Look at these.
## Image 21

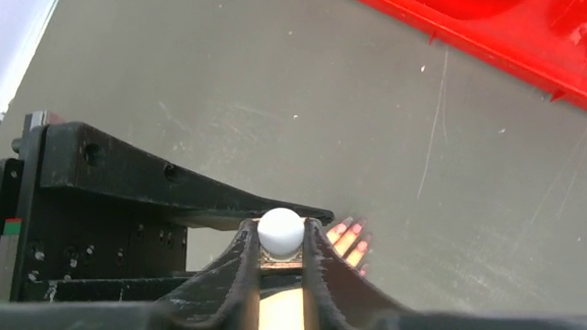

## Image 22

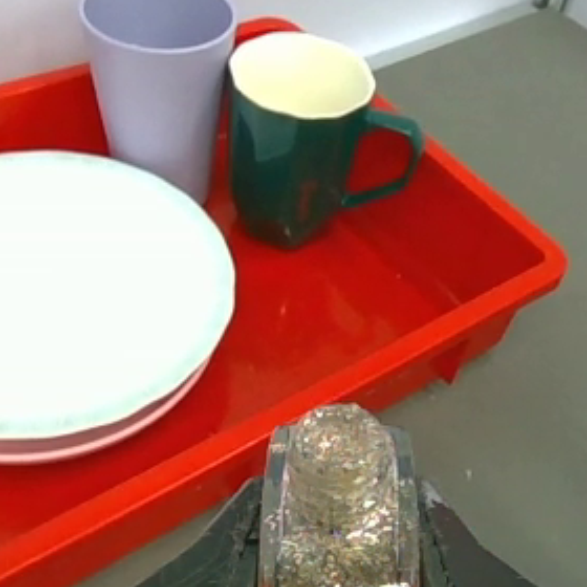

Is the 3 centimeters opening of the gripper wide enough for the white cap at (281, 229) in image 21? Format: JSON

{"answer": true}

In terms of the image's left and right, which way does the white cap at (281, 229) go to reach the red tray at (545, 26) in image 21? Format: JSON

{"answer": "right"}

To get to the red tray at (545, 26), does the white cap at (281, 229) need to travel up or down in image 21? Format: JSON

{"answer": "up"}

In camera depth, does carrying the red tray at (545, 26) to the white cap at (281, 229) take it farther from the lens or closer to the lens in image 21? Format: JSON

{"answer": "closer"}

